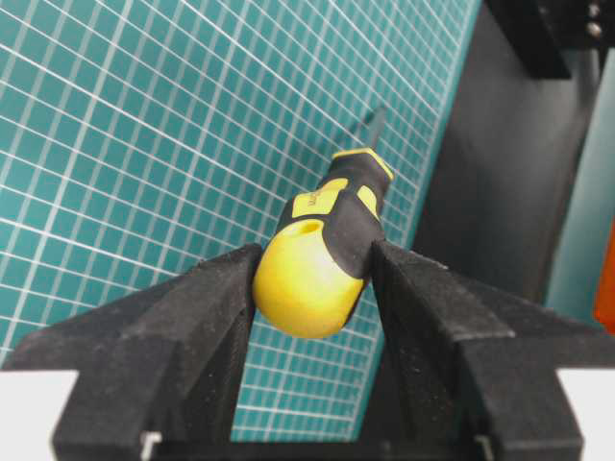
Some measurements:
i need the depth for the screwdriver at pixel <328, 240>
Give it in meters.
0.140m

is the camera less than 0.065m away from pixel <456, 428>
no

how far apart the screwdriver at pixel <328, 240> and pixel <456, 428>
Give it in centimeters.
5.5cm

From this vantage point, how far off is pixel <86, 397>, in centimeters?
7.8cm

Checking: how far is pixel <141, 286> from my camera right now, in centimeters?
24.2cm

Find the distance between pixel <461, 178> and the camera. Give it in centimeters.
42.6cm

